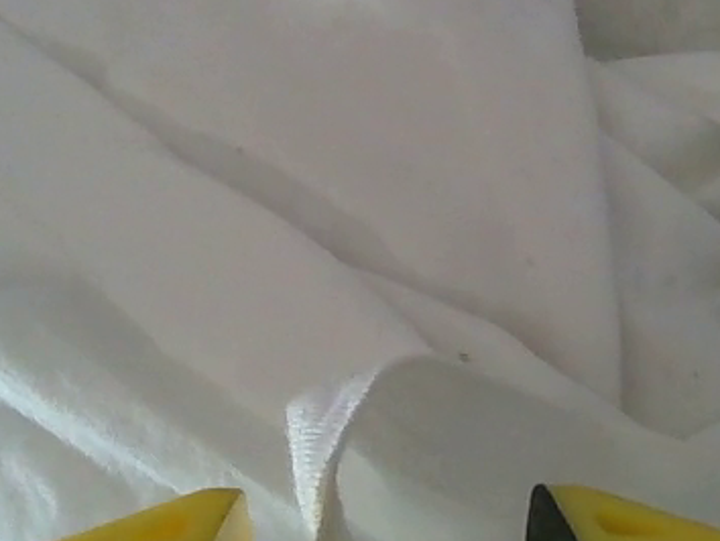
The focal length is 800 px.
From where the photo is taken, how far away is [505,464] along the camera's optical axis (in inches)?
5.87

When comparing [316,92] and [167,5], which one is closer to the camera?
[316,92]

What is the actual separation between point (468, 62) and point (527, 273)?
4.9 cm

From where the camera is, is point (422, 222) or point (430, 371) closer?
point (430, 371)

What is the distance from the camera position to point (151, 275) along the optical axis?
193mm

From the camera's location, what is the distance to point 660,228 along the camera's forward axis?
180 mm

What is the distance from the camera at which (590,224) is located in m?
0.16

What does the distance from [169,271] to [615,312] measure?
10.2cm

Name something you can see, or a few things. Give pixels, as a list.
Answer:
- t-shirt (245,43)

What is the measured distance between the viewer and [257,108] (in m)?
0.20

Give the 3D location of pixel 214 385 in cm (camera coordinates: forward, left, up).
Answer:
(17.8, 3.2, -2.5)

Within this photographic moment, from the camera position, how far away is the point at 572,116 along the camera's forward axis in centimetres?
16.8

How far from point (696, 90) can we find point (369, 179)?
79 millimetres

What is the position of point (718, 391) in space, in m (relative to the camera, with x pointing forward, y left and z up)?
(0.170, -0.077, -0.026)

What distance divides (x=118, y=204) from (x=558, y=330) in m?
0.11

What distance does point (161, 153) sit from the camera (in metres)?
0.20

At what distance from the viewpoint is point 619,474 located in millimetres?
147
